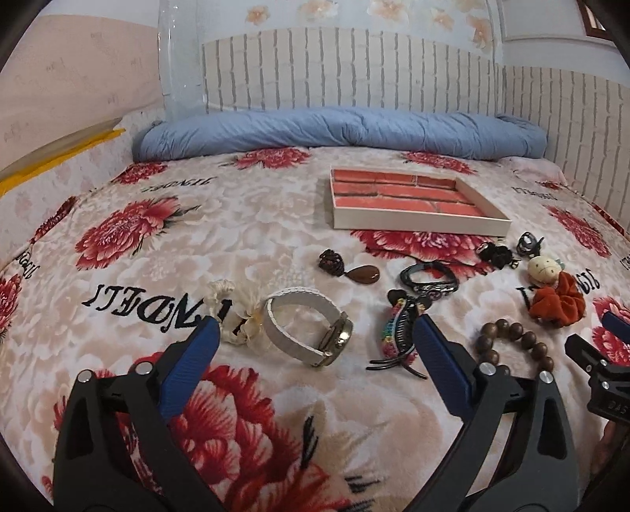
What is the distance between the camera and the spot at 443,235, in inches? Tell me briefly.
From where the picture was taken, the spot at 443,235 is about 13.9 inches away.
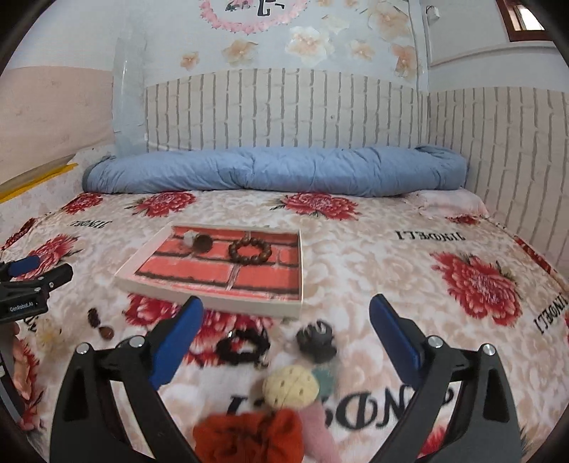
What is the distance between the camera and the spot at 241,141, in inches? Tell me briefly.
From where the picture was taken, the spot at 241,141 is about 46.8 inches away.
